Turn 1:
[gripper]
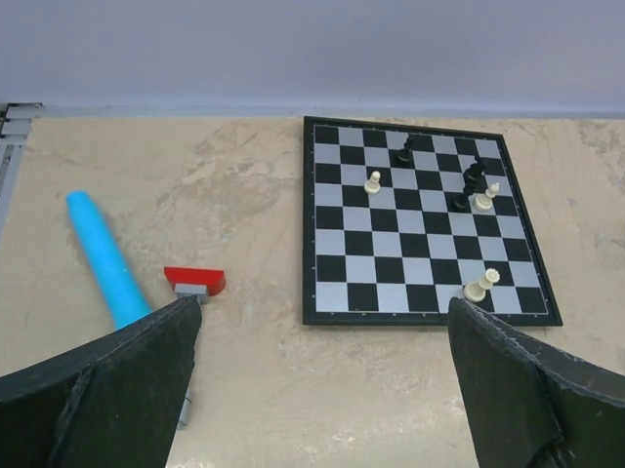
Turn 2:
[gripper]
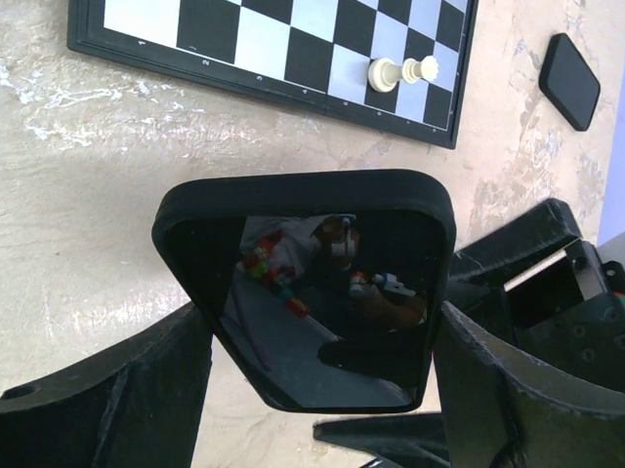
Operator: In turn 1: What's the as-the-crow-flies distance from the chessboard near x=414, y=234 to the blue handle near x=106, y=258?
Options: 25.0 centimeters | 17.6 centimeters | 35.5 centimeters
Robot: 35.5 centimeters
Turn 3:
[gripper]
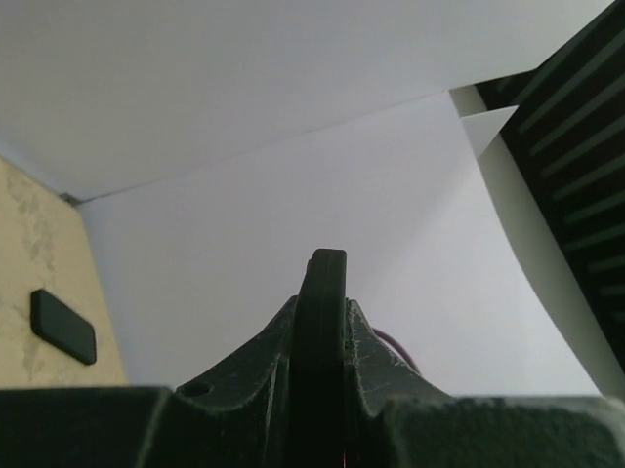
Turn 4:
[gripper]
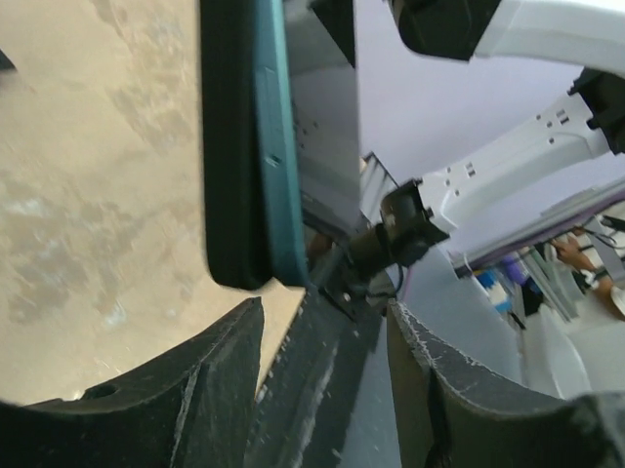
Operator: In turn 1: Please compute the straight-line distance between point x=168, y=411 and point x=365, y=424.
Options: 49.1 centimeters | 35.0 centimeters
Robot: 35.0 centimeters
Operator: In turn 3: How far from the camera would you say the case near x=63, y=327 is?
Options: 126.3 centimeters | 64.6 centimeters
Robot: 64.6 centimeters
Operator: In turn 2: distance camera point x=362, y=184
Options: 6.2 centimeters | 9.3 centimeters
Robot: 9.3 centimeters
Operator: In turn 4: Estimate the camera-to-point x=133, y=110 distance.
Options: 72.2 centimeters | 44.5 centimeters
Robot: 44.5 centimeters
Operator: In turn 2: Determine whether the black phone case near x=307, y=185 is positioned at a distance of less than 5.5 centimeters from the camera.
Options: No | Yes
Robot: No
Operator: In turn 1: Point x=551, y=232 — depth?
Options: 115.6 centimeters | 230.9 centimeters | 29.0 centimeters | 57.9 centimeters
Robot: 57.9 centimeters
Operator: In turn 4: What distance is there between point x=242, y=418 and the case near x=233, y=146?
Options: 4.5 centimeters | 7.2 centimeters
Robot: 7.2 centimeters
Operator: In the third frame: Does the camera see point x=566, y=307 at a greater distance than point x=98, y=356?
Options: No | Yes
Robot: Yes
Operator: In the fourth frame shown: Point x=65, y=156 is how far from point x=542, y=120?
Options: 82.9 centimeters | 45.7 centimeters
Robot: 45.7 centimeters
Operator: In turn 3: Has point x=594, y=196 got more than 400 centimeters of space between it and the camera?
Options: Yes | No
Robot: No
